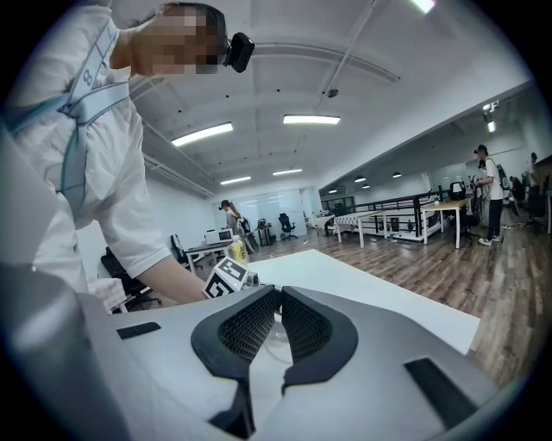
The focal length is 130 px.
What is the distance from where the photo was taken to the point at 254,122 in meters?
2.871

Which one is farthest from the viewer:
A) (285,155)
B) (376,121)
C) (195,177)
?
(285,155)

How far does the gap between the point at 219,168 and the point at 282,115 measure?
3167 mm

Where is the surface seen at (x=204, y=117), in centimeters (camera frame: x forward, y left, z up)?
(225.4, 162.3, 232.2)

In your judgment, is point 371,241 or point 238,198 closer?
point 371,241

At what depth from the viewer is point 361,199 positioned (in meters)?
5.216

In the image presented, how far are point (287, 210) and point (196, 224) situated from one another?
3.604 m

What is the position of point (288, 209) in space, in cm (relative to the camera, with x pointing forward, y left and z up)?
(553.5, -48.8, 46.7)

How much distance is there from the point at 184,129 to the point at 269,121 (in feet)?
7.047

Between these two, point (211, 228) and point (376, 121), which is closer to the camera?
point (376, 121)

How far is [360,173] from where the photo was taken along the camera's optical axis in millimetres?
4656

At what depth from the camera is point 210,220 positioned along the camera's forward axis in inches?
201.75

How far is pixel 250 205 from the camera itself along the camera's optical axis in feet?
17.755

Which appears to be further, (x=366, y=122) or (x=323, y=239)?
(x=323, y=239)

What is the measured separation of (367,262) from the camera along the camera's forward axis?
6.332 ft

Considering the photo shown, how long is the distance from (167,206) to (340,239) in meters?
4.875

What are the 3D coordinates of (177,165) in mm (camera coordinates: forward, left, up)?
(3093, 2909, 1603)

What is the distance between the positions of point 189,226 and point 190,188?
1.450m

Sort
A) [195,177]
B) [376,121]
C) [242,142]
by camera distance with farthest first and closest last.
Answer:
1. [195,177]
2. [242,142]
3. [376,121]

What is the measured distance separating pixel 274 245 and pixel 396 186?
522.2 cm

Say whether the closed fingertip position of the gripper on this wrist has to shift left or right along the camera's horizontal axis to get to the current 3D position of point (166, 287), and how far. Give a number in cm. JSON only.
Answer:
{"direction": "left", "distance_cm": 22.2}

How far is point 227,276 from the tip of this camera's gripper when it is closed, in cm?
15.5

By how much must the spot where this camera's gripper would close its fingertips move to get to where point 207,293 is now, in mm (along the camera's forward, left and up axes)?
(109, 128, -88)

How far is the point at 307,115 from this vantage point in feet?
6.783

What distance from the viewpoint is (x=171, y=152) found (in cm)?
271.4

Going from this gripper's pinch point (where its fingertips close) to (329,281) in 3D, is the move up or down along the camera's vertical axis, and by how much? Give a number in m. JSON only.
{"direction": "down", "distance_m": 0.187}

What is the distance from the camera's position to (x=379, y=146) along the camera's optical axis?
2.481m
